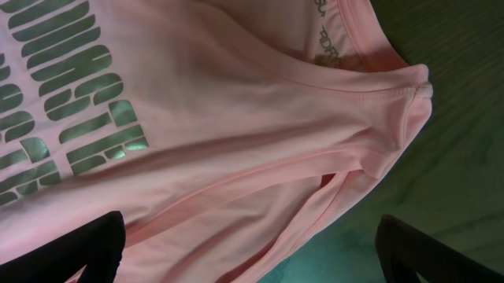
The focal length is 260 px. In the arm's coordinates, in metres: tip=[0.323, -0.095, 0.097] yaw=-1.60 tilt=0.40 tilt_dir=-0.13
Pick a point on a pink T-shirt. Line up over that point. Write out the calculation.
Pink T-shirt: at (187, 106)
Where the gripper would land: (244, 181)
Offset right in the picture ≈ -0.044 m
Offset up in the picture ≈ 0.058 m
Picture right, in the arm's axes = (cos(yaw), sin(yaw)) = (cos(-1.60), sin(-1.60)) = (-0.029, -1.000)
Picture up, in the arm's axes = (-sin(yaw), cos(yaw)) = (1.000, -0.029)
Move = offset right × picture right + offset up × picture up = -0.044 × (-0.029, -1.000) + 0.058 × (1.000, -0.029) = (0.059, 0.042) m
New position = tip + move = (0.323, -0.095) + (0.059, 0.042) = (0.382, -0.053) m
Distance to move = √(0.059² + 0.042²) = 0.072 m
Lined up before moving (within 0.02 m)? 0.072 ≥ 0.02, so no
